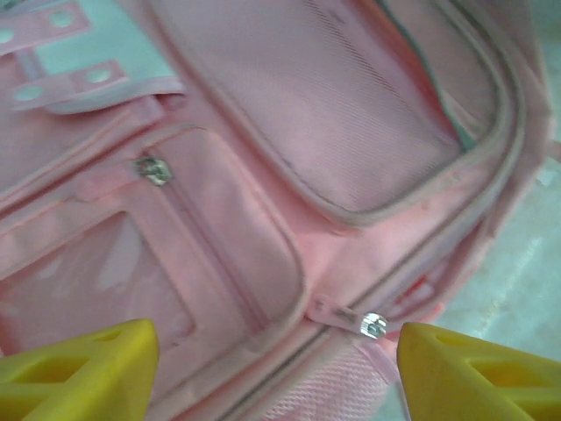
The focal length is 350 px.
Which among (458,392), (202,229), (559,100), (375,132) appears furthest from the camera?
(559,100)

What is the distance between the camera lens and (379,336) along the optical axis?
175mm

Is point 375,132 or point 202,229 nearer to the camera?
point 202,229

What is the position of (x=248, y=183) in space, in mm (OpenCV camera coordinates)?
(-12, -14, 160)

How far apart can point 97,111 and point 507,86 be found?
22.9 centimetres

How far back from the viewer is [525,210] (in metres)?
0.247

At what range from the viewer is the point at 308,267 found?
0.171 m

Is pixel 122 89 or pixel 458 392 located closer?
pixel 458 392

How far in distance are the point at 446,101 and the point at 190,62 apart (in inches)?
5.60

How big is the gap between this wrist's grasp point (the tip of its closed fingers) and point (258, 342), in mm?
63

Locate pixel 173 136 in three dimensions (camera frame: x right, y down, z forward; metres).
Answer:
(-0.049, -0.038, 0.168)

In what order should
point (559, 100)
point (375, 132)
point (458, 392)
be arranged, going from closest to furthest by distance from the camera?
point (458, 392) → point (375, 132) → point (559, 100)

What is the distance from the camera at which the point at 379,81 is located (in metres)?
0.197

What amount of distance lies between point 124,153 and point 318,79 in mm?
111

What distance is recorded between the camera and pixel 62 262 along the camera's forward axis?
0.161 metres

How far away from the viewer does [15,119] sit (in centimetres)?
17.8

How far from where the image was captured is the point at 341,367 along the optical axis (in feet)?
0.579

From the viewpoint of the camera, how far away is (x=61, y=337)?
153 millimetres

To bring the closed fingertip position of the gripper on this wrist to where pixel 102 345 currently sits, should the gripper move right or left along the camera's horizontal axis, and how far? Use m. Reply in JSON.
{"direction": "left", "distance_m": 0.039}

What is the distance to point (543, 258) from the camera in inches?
9.34

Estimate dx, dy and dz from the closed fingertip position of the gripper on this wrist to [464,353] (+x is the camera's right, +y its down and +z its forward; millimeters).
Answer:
(40, -5, -21)

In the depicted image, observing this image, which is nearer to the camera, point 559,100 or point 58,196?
point 58,196

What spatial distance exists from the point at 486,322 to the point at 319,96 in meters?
0.186

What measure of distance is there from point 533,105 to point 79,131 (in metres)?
0.255

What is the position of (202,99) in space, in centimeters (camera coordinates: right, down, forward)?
(-3.9, -6.1, 18.5)

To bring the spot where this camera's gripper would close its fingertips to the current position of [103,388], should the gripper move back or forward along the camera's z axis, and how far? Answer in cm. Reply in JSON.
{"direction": "back", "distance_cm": 2.6}
